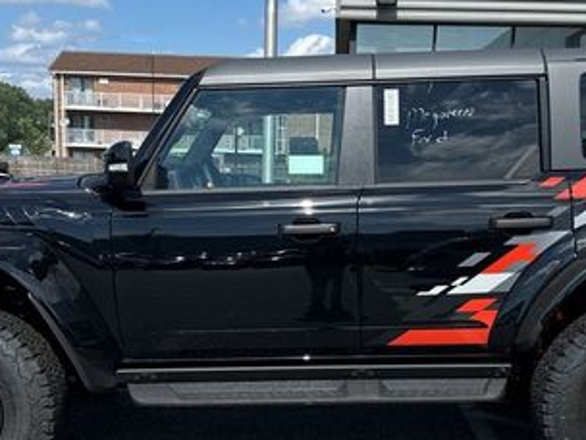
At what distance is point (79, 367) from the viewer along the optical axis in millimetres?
3659

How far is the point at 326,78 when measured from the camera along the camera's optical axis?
3804mm

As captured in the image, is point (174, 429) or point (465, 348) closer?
point (465, 348)

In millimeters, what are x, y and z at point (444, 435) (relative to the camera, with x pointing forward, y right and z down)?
(4644, 881, 1249)

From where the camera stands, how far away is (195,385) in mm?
3709

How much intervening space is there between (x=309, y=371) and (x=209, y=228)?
79 centimetres

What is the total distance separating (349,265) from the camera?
362 centimetres

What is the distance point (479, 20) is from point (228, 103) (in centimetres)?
1163

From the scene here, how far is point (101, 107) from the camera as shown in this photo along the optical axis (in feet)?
238

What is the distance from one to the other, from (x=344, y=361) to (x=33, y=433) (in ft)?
4.69

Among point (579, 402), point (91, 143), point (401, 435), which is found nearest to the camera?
point (579, 402)

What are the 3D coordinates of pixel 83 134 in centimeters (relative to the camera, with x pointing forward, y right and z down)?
(7242, -1803, -729)

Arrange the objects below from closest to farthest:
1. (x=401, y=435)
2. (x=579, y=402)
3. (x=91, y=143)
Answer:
(x=579, y=402), (x=401, y=435), (x=91, y=143)

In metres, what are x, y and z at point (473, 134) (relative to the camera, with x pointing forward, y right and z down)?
(3.73, 0.82, -0.38)

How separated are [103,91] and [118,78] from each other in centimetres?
183

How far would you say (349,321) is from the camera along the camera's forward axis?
12.0 ft

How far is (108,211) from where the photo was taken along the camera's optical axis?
3715 mm

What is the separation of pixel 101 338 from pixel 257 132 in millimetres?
1174

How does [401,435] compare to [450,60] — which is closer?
[450,60]

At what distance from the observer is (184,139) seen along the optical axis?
3.79 metres

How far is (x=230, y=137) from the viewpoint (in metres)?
3.81

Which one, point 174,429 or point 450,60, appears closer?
point 450,60

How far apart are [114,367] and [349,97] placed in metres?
1.63
